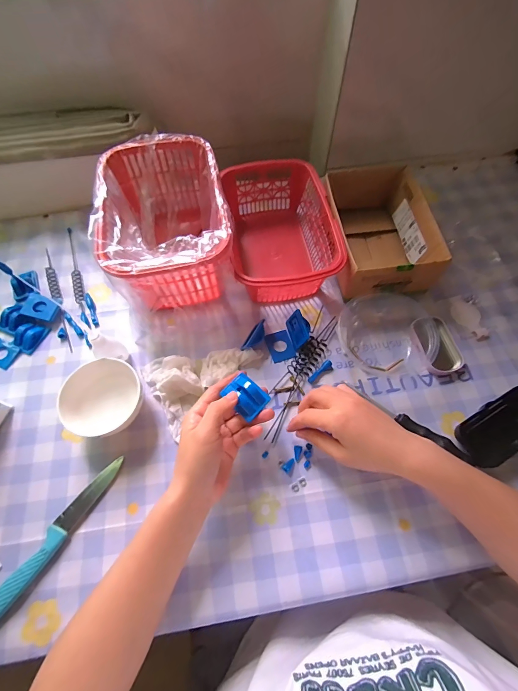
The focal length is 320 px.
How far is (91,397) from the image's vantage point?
14.72 inches

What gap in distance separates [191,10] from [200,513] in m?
0.644

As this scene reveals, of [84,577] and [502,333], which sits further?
[502,333]

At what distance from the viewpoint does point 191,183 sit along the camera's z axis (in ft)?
1.618

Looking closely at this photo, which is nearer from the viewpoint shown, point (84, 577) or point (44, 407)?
point (84, 577)

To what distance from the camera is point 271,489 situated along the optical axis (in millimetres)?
351

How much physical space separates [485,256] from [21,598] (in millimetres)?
696

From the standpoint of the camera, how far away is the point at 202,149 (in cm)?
43.4

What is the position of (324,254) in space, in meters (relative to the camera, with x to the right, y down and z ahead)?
(0.091, -0.127, 0.442)

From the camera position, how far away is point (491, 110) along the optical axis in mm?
541

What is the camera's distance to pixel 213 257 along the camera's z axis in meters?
0.347

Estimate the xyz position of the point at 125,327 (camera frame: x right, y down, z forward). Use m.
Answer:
(-0.187, -0.025, 0.446)

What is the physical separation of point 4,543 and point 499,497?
1.581ft

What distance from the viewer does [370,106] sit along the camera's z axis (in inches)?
18.24

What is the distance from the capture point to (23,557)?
328 mm

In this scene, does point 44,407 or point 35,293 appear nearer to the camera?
point 44,407

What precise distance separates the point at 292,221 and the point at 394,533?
446mm

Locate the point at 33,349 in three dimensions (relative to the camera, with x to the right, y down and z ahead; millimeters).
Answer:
(-303, 5, 427)

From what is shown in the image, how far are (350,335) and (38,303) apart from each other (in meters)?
0.428

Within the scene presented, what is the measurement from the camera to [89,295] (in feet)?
1.498

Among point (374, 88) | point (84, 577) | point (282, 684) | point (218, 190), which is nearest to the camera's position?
point (282, 684)

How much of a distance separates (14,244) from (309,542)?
0.595m

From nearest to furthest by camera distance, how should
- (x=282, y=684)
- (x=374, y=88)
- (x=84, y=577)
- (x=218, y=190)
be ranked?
(x=282, y=684), (x=84, y=577), (x=218, y=190), (x=374, y=88)
